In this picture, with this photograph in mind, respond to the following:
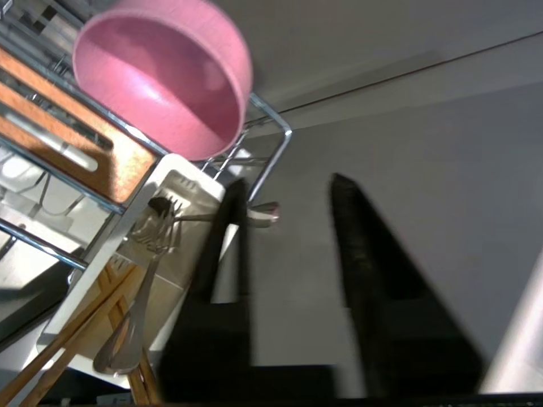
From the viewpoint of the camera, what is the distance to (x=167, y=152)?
326 millimetres

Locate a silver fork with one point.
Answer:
[151,265]

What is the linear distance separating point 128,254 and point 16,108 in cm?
14.0

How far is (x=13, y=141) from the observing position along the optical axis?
26.8 cm

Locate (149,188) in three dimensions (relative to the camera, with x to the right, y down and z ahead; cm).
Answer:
(-10.6, -1.3, 31.8)

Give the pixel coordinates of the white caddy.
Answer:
(185, 174)

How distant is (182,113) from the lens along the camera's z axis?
35.1cm

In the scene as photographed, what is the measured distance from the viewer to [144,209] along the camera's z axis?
0.322 meters

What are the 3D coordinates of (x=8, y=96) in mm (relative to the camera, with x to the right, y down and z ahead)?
(-191, -78, 262)

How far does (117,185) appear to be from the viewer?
308 millimetres

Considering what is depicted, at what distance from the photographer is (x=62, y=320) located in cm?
28.9

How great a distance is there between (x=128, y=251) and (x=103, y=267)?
0.081 feet

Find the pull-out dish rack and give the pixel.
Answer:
(271, 120)

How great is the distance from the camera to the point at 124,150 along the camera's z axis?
12.18 inches

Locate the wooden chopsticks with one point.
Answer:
(72, 333)

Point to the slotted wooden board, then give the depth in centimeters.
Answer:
(16,107), 26.6 centimeters

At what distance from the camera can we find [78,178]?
0.292m

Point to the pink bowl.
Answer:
(163, 79)
